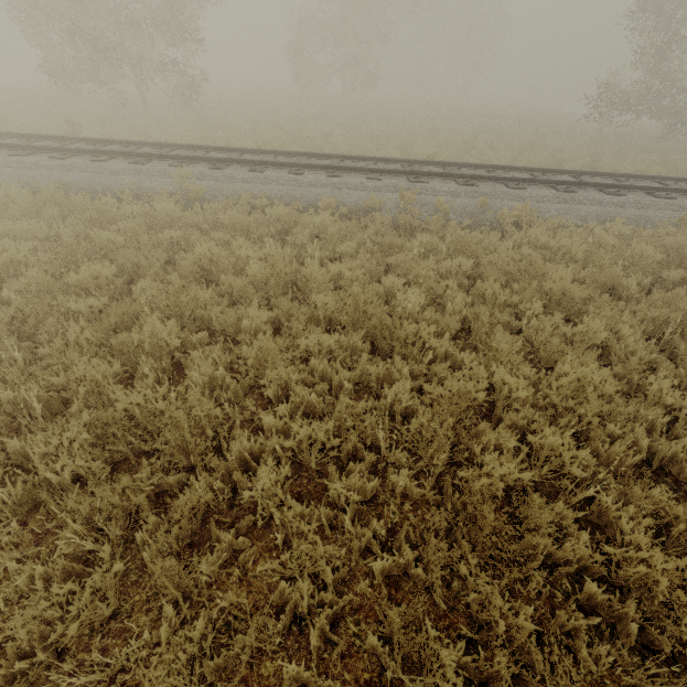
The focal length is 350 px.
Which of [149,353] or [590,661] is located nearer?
[590,661]

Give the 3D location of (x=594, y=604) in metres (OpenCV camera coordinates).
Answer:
(1.89, 1.96, 2.66)

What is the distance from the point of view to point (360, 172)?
995 cm

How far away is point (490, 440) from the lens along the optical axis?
3474mm

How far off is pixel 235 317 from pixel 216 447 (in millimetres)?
1878

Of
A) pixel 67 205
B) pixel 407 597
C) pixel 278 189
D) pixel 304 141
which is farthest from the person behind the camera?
pixel 304 141

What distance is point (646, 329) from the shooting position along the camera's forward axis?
539 cm

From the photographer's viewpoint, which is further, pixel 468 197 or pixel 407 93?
pixel 407 93

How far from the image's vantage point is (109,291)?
17.6 feet

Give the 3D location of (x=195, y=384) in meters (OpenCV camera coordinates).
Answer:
(-1.72, 0.47, 4.11)

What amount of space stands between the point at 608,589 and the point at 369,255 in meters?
5.42

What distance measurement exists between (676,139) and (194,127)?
2852cm

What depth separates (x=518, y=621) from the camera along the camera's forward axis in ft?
7.27

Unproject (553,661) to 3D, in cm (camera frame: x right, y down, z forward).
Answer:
(131, 199, 222)

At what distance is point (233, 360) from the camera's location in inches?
172

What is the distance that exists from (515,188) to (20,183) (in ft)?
41.4

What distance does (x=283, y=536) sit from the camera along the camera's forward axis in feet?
9.66

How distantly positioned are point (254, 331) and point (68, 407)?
86.8 inches

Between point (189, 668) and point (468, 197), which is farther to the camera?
point (468, 197)

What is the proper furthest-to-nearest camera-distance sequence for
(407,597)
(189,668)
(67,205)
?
(67,205)
(407,597)
(189,668)

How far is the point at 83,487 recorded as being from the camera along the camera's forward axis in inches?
126

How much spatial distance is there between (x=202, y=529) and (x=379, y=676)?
1.68 meters

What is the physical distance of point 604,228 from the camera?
7.84 metres
